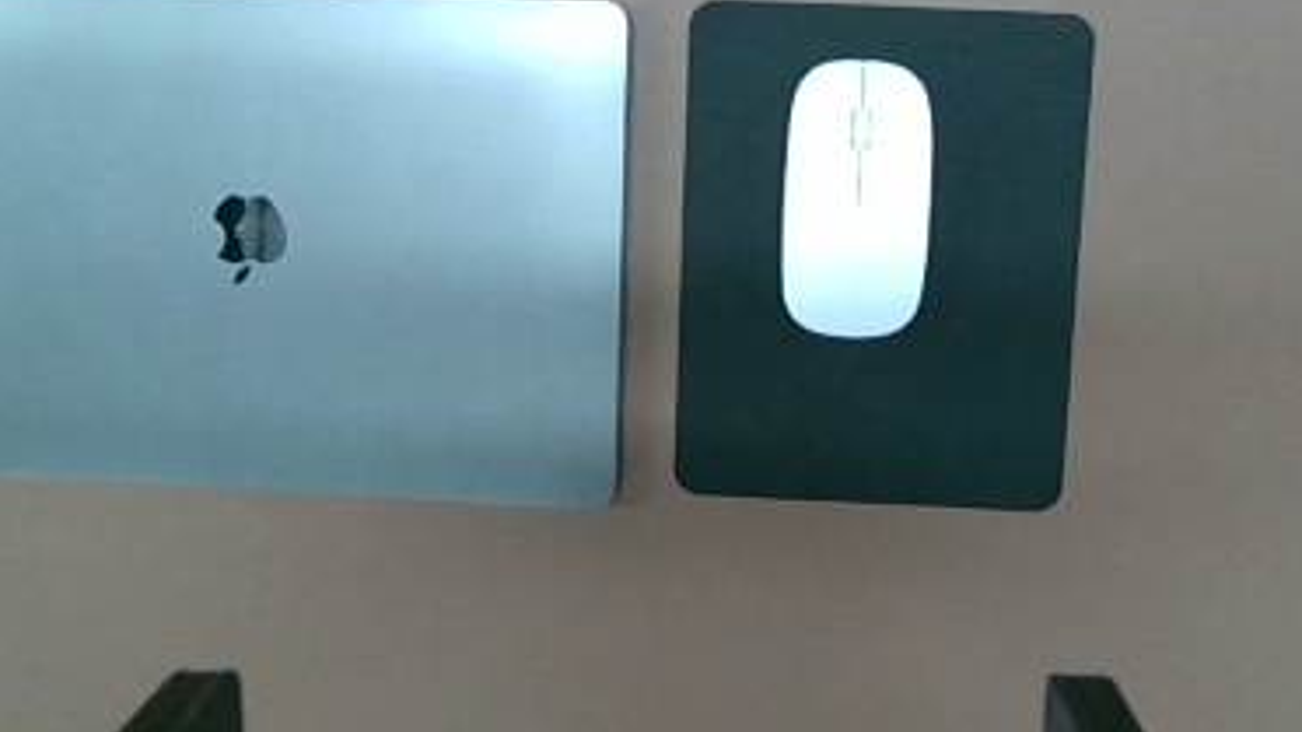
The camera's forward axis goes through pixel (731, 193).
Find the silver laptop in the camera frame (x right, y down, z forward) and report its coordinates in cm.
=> [-20.1, 1.6, 55.8]
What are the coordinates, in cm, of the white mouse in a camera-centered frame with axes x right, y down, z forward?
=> [5.1, -1.7, 55.5]
